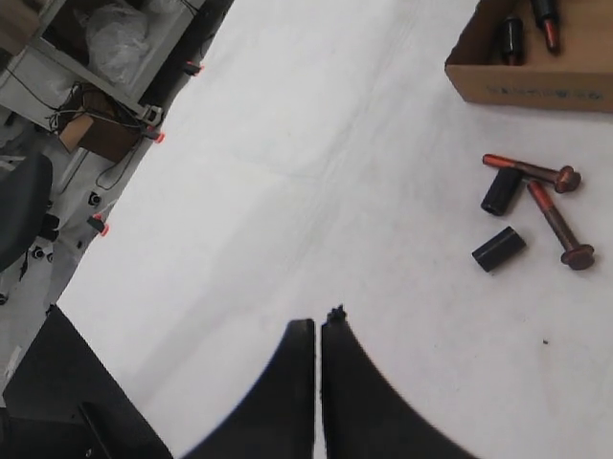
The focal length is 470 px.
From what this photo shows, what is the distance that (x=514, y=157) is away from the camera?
0.372 meters

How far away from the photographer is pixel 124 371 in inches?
22.21

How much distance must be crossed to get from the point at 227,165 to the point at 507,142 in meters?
0.354

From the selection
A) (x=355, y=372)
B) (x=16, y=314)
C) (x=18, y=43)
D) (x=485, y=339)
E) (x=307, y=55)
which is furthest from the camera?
(x=16, y=314)

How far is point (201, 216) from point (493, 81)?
0.381 m

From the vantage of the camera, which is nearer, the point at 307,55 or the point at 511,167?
the point at 511,167

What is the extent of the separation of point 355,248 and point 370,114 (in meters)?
0.149

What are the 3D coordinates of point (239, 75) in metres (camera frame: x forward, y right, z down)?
(0.691, -0.104, -0.197)

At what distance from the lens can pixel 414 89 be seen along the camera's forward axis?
467 mm

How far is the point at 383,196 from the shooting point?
0.435m

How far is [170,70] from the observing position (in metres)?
2.881

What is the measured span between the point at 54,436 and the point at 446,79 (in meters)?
0.545

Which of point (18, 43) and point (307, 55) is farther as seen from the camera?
point (18, 43)

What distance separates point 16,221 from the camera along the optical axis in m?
2.055

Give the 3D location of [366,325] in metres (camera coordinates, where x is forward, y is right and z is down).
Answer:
(0.390, 0.046, 0.096)

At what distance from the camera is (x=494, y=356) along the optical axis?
0.321m

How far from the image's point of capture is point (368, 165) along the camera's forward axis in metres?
0.462

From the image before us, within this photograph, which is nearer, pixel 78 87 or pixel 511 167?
pixel 511 167

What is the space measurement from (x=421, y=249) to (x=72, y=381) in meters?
0.507

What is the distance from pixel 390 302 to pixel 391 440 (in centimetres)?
32.2

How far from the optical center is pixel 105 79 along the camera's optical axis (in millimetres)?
2706

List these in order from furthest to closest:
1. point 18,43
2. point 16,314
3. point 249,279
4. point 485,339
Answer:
point 16,314
point 18,43
point 249,279
point 485,339

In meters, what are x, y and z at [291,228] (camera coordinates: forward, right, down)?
(0.493, -0.020, 0.019)
